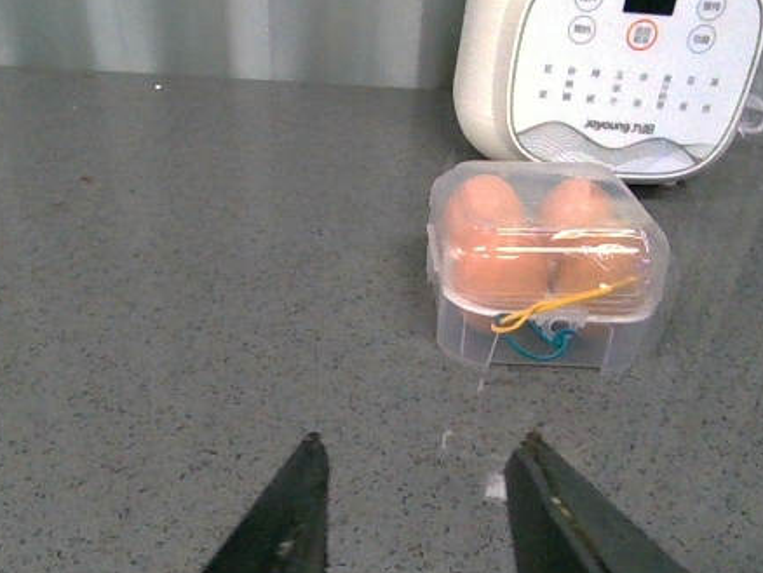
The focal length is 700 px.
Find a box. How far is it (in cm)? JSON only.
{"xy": [547, 265], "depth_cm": 29.9}
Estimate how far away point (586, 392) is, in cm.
30.9
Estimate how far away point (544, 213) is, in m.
0.330
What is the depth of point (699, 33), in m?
0.431
